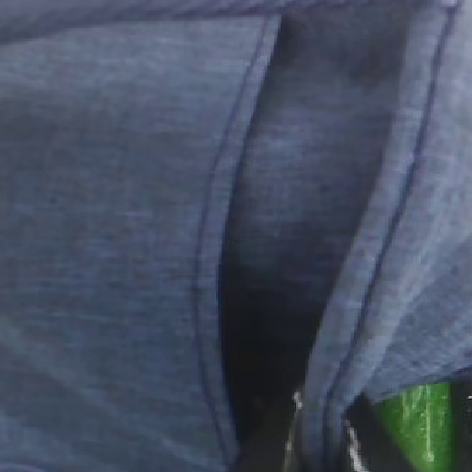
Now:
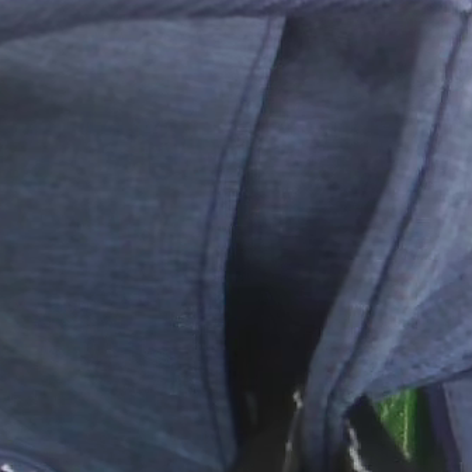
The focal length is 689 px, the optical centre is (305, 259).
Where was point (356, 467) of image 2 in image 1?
on the gripper
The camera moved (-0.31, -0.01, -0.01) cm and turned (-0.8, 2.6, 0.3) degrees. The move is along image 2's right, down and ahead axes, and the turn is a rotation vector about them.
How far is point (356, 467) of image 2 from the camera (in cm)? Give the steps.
Match in image 1: it moves with the camera, so can't triangulate
Depth: about 9.0 cm
